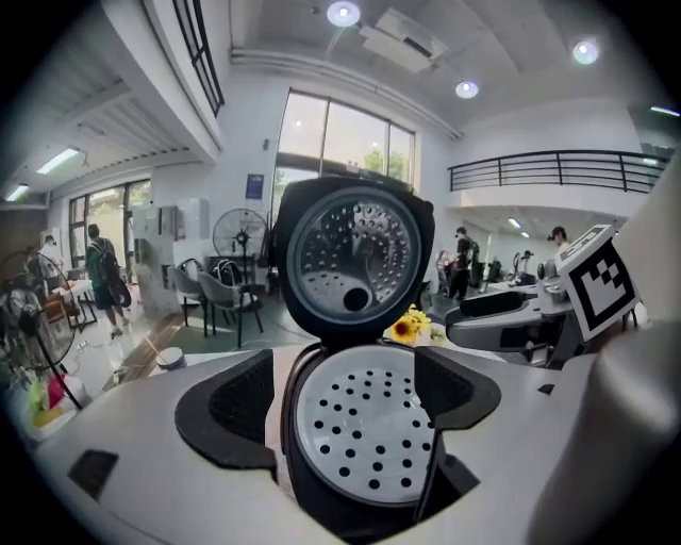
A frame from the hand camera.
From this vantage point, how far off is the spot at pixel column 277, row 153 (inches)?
The depth is 99.0 inches.
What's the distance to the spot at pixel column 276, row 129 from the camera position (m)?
Somewhere near 2.284 metres.
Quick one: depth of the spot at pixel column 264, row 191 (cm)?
Depth: 249.6 centimetres.
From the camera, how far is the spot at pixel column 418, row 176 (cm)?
Looks like 375.6 centimetres.
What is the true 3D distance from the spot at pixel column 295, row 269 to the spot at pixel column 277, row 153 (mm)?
Just about 3424 millimetres.
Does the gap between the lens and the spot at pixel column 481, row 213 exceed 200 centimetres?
yes
